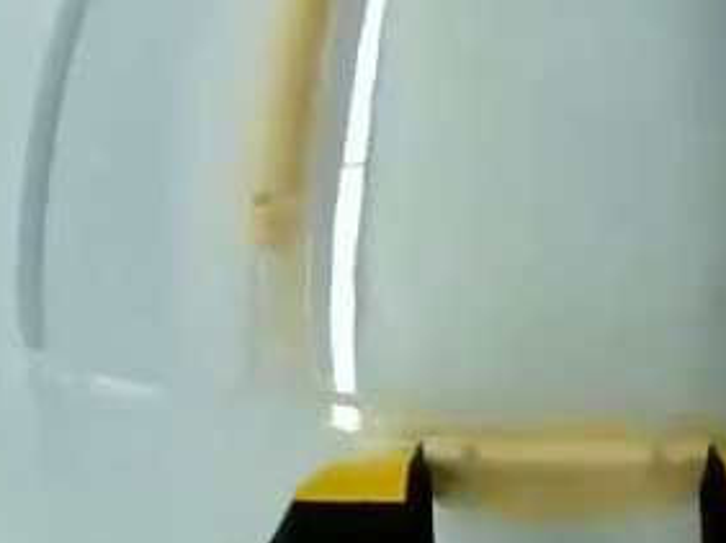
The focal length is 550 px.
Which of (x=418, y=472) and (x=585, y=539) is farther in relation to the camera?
(x=585, y=539)

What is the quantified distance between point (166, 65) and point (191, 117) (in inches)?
1.00

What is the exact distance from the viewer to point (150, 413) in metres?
0.17

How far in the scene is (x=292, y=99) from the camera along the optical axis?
0.14m

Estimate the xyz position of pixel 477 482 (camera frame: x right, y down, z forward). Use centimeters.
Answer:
(2.2, 4.7, 11.1)

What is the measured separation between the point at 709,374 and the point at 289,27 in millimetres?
138

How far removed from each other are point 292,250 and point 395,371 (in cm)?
4.2

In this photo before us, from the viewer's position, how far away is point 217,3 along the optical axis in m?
0.16

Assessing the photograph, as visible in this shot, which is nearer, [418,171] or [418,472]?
[418,472]

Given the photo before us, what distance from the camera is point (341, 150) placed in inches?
5.63

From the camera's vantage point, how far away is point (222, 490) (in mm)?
159

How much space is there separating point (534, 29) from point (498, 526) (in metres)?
0.13

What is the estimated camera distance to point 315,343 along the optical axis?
145mm

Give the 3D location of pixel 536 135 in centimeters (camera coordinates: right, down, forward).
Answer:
(4.1, -3.3, 12.4)

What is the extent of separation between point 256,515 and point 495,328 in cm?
9.7

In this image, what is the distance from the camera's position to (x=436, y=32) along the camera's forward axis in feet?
0.44

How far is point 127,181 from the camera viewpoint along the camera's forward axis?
0.17 meters

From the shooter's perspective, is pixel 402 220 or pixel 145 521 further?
pixel 145 521

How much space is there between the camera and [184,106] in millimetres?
165

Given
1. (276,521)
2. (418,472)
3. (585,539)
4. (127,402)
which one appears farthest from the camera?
(127,402)

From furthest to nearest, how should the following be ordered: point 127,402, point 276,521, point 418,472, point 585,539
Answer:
point 127,402
point 276,521
point 585,539
point 418,472

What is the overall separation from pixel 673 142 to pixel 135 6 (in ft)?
0.63

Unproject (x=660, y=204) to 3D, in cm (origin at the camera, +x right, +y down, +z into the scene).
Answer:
(6.8, -1.5, 11.1)
